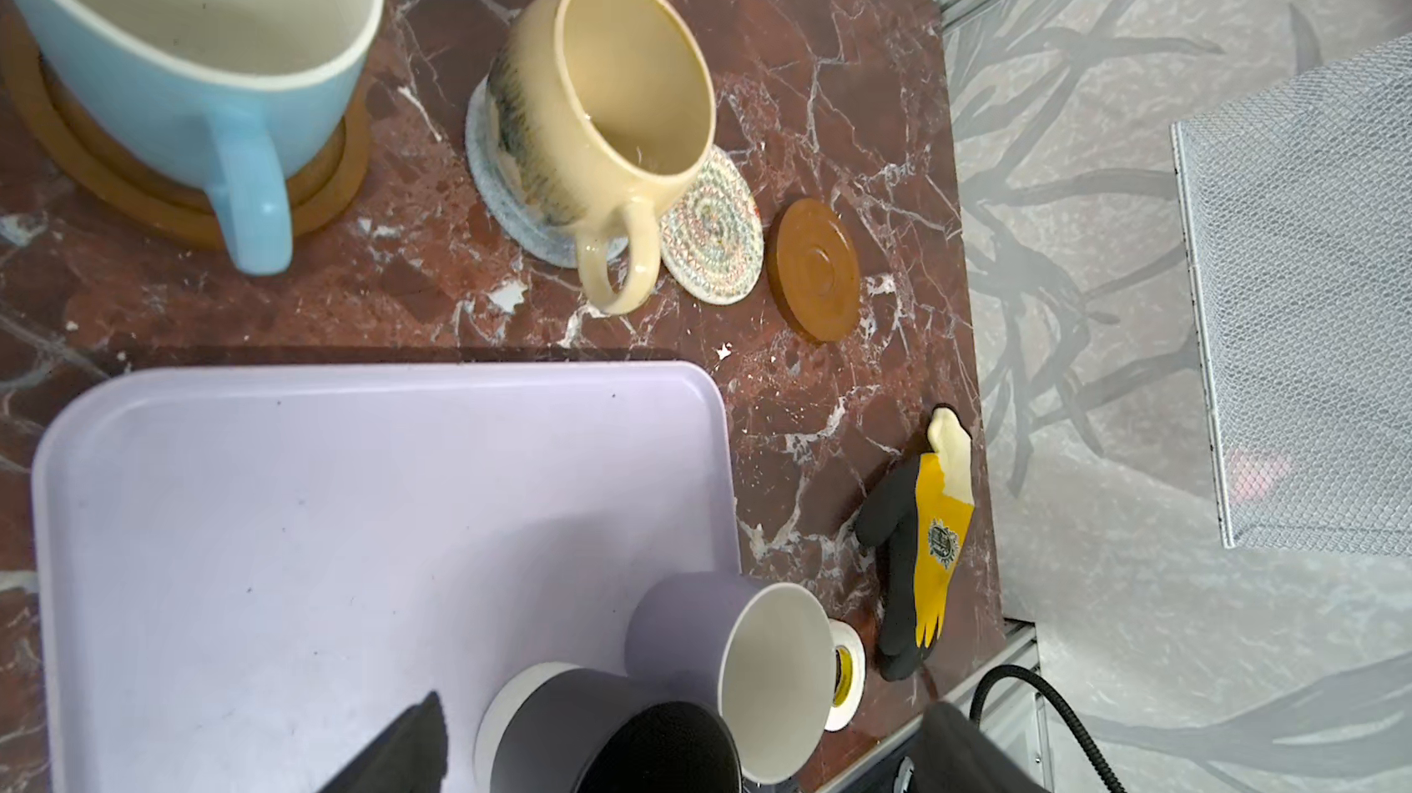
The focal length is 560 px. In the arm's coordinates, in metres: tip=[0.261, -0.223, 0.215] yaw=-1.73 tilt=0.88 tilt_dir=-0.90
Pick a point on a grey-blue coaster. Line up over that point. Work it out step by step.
Grey-blue coaster: at (546, 247)
Going straight down, the gripper lands at: (379, 590)
Offset right in the picture ≈ 0.071 m
Offset up in the picture ≈ 0.165 m
Picture right, in the arm's axes = (cos(yaw), sin(yaw)) = (cos(-1.73), sin(-1.73)) = (-0.159, -0.987)
Picture up, in the arm's axes = (-sin(yaw), cos(yaw)) = (0.987, -0.159)
Move = offset right × picture right + offset up × picture up = 0.071 × (-0.159, -0.987) + 0.165 × (0.987, -0.159) = (0.152, -0.096) m
Target = tip + move = (0.261, -0.223) + (0.152, -0.096) = (0.413, -0.319) m
Distance to move = √(0.152² + (-0.096)²) = 0.180 m
Lined up to begin with (within 0.02 m)? 0.180 ≥ 0.02, so no
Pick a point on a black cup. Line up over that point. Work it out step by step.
Black cup: at (612, 782)
Going straight down, the gripper lands at: (379, 590)
Offset right in the picture ≈ 0.106 m
Offset up in the picture ≈ -0.095 m
Picture right, in the arm's axes = (cos(yaw), sin(yaw)) = (cos(-1.73), sin(-1.73)) = (-0.159, -0.987)
Picture up, in the arm's axes = (-sin(yaw), cos(yaw)) = (0.987, -0.159)
Move = offset right × picture right + offset up × picture up = 0.106 × (-0.159, -0.987) + (-0.095) × (0.987, -0.159) = (-0.111, -0.090) m
Target = tip + move = (0.261, -0.223) + (-0.111, -0.090) = (0.150, -0.313) m
Distance to move = √((-0.111)² + (-0.090)²) = 0.143 m
Lined up to begin with (within 0.02 m)? 0.143 ≥ 0.02, so no
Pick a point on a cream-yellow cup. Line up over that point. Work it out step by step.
Cream-yellow cup: at (596, 136)
Going straight down, the gripper lands at: (379, 590)
Offset right in the picture ≈ 0.049 m
Offset up in the picture ≈ 0.175 m
Picture right, in the arm's axes = (cos(yaw), sin(yaw)) = (cos(-1.73), sin(-1.73)) = (-0.159, -0.987)
Picture up, in the arm's axes = (-sin(yaw), cos(yaw)) = (0.987, -0.159)
Move = offset right × picture right + offset up × picture up = 0.049 × (-0.159, -0.987) + 0.175 × (0.987, -0.159) = (0.165, -0.076) m
Target = tip + move = (0.261, -0.223) + (0.165, -0.076) = (0.426, -0.299) m
Distance to move = √(0.165² + (-0.076)²) = 0.182 m
Lined up to begin with (within 0.02 m)? 0.182 ≥ 0.02, so no
